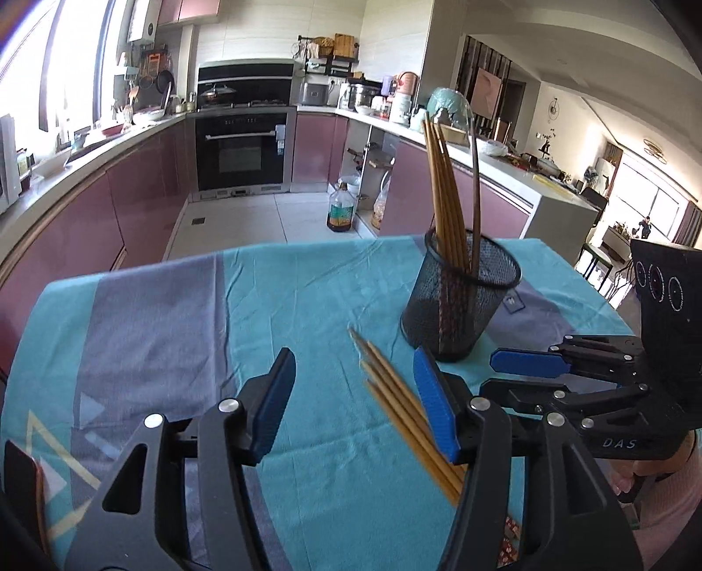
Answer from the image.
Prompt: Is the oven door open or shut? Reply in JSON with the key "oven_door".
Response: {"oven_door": "shut"}

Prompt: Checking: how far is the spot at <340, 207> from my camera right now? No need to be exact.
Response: The camera is 1.7 m from the spot at <340, 207>.

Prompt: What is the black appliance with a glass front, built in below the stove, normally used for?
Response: It is normally used for baking or roasting food.

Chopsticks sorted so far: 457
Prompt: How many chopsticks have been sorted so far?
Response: So far, 457 chopsticks have been sorted.

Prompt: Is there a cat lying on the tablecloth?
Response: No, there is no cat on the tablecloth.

